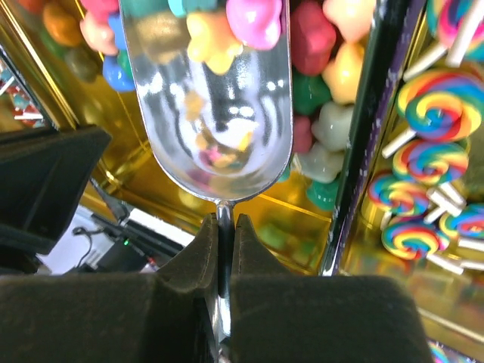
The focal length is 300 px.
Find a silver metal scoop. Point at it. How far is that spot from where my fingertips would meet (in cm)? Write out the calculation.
Where the fingertips would meet: pixel (231, 222), depth ≈ 14.9 cm
Silver metal scoop: pixel (219, 130), depth ≈ 11.5 cm
Forward = object depth - fingertip depth = 11.5 - 14.9 = -3.4 cm
Right of the fingertips ≈ -0.3 cm
Down from the fingertips ≈ -4.0 cm
Total distance = sqrt(forward^2 + right^2 + down^2) = sqrt((-3.4)^2 + (-0.3)^2 + (-4.0)^2) = 5.3 cm
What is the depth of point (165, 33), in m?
0.104
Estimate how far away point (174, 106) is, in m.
0.113
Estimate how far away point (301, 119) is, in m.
0.144
